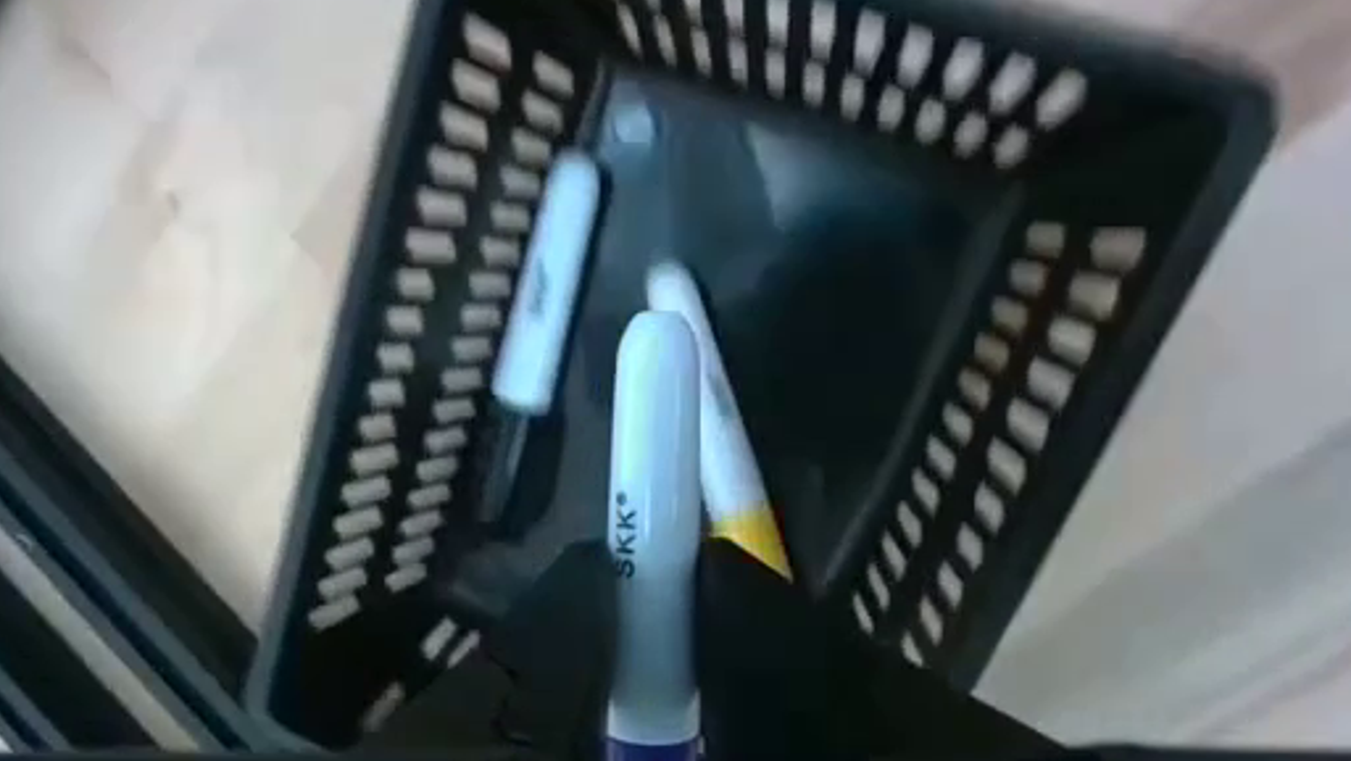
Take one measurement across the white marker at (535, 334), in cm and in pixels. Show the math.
Actual size ≈ 8.4 cm
Edge pixels: (492, 519), (578, 152)
Size in the image = sqrt((578 - 492)^2 + (519 - 152)^2) = 377 px
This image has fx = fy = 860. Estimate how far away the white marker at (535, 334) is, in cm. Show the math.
Depth = focal length * actual size / size in the image = 860 * 8.4 / 377 = 19.2 cm
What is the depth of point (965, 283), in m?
0.161
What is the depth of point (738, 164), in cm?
16.8
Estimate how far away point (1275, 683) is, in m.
0.161
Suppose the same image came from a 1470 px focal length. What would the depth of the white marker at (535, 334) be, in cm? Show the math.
Depth = focal length * actual size / size in the image = 1470 * 8.4 / 377 = 32.8 cm
